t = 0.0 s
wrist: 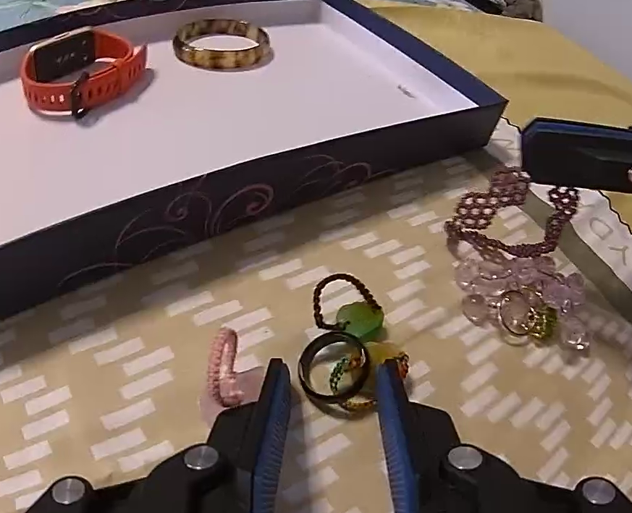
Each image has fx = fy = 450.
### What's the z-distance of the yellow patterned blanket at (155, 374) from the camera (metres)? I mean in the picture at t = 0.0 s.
0.125 meters

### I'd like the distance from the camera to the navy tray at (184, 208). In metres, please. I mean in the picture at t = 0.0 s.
0.140 meters

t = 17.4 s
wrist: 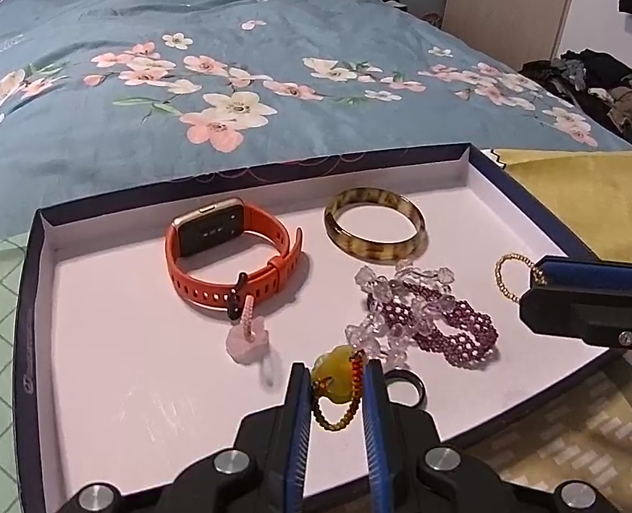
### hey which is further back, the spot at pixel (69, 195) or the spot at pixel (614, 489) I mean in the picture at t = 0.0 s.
The spot at pixel (69, 195)

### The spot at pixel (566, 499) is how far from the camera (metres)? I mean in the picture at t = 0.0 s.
0.067 meters

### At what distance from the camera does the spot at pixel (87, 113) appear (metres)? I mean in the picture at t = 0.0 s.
0.196 meters

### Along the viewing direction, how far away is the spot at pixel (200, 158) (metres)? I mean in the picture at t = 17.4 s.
0.443 meters

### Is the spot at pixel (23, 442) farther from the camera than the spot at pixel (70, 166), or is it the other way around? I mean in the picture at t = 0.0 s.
The spot at pixel (70, 166)

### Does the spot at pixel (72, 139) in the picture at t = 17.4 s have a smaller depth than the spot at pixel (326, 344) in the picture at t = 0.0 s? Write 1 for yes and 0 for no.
0

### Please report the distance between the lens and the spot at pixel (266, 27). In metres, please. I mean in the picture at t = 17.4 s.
0.982 meters

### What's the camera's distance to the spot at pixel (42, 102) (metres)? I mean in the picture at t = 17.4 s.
0.488 meters

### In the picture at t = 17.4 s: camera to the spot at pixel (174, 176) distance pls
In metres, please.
0.428 meters

